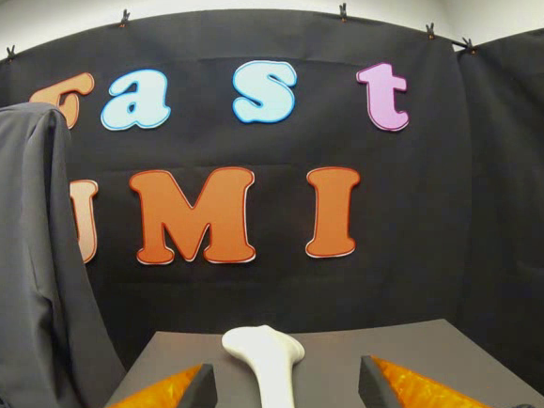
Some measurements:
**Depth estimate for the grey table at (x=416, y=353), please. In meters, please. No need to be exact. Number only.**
0.37

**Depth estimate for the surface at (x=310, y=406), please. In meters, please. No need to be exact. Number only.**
0.26

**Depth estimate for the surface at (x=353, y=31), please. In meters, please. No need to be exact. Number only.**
0.96

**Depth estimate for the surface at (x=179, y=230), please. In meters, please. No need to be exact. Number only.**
0.92

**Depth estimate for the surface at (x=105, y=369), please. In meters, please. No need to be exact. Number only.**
0.30

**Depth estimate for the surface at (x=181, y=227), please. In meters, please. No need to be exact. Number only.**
0.92

